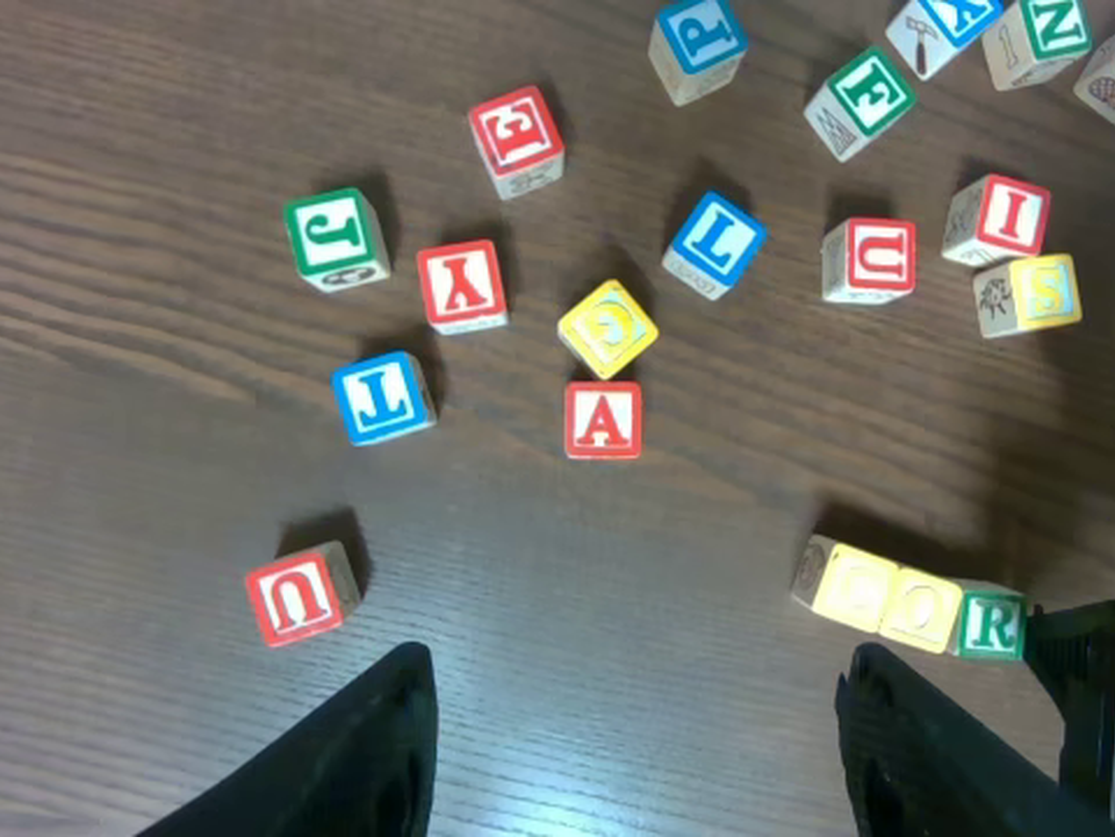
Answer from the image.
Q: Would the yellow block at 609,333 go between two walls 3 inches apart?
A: Yes
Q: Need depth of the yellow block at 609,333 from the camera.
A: 12.0 inches
